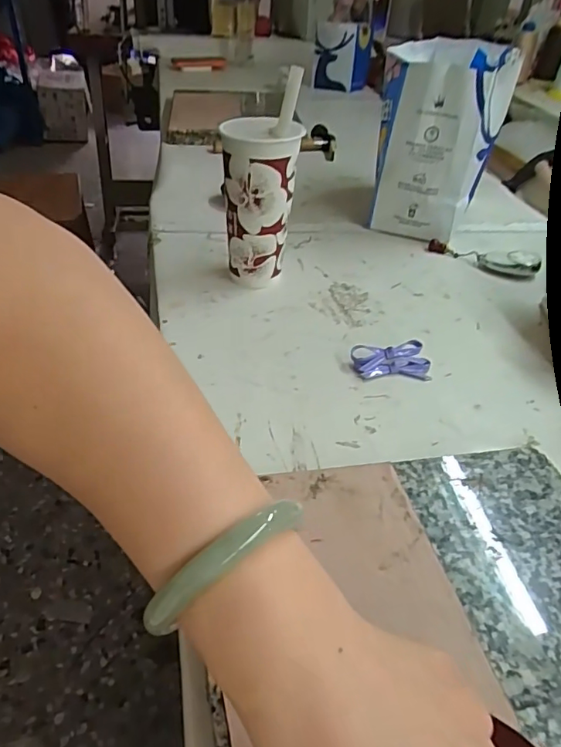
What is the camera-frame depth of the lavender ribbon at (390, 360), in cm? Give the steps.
Opposite edges: (350, 361), (430, 361)
True size parallel to the image plane ≈ 7.8 cm
Apparent size = 430 - 350 = 80 px
Focal length ≈ 540 px
Depth = focal length × true size / apparent size = 540 × 7.8 / 80 = 52.6 cm
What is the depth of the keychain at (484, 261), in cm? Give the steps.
Opposite edges: (426, 248), (542, 264)
True size parallel to the image plane ≈ 15.3 cm
Apparent size = √((542 - 426)² + (264 - 248)²) = 117 px
Depth = focal length × true size / apparent size = 540 × 15.3 / 117 = 70.6 cm
